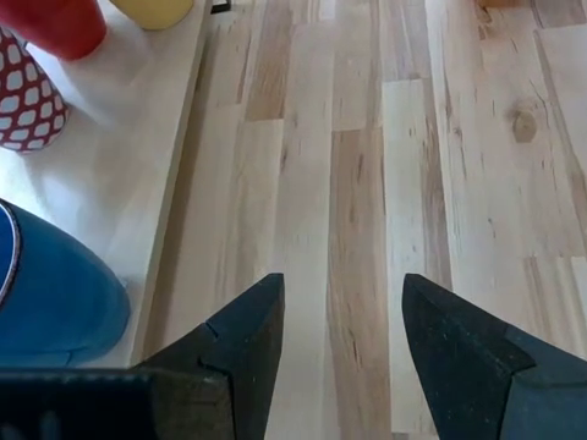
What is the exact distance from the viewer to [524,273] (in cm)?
25.9

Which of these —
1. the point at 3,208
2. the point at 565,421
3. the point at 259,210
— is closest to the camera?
the point at 565,421

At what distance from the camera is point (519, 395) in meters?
0.06

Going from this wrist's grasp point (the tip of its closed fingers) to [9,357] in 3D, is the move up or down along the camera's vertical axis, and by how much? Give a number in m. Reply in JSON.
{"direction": "down", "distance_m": 0.043}

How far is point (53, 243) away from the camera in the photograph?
0.20 meters

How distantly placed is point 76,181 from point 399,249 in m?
0.26

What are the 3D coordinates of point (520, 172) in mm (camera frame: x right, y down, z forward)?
(170, -35, 288)

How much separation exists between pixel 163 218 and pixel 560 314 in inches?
11.03

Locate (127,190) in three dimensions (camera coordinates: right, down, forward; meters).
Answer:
(-0.127, -0.023, 0.310)

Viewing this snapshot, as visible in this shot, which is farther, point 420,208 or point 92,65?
point 92,65

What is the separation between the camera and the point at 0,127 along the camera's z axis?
0.32 metres

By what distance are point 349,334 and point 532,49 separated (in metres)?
0.29

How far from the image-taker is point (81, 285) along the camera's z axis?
0.21 meters

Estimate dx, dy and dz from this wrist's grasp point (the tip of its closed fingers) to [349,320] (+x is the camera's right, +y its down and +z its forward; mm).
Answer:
(23, 50, 166)

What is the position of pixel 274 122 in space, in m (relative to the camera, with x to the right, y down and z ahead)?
(-0.017, -0.088, 0.361)

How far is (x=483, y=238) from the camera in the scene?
0.28 metres

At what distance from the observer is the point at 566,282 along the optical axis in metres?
0.25

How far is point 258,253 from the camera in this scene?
312mm

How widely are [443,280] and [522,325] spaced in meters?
0.06

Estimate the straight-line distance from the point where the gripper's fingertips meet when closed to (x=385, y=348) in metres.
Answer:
0.17

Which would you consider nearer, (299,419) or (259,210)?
(299,419)

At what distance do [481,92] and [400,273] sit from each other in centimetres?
17.2

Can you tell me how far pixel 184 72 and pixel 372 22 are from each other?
0.19m

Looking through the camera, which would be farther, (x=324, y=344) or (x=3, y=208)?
(x=324, y=344)

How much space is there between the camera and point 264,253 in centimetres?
31.0

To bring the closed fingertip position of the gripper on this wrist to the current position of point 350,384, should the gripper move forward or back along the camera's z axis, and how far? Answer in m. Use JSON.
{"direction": "forward", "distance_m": 0.149}

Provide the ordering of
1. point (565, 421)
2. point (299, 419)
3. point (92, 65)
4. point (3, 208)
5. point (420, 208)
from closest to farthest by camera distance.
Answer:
point (565, 421)
point (3, 208)
point (299, 419)
point (420, 208)
point (92, 65)
